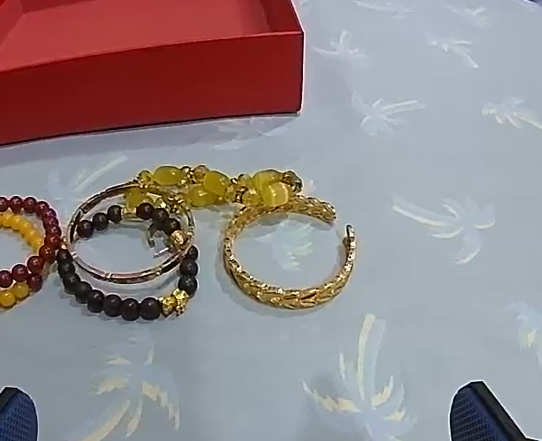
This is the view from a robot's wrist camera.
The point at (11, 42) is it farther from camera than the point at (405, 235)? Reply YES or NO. YES
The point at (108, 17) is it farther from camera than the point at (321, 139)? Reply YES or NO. YES
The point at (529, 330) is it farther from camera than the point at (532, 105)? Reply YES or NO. NO
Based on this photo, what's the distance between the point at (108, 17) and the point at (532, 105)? roughly 34.4 centimetres
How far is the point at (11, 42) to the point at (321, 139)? About 29.5 centimetres.
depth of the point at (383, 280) Roughly 21.0 centimetres.
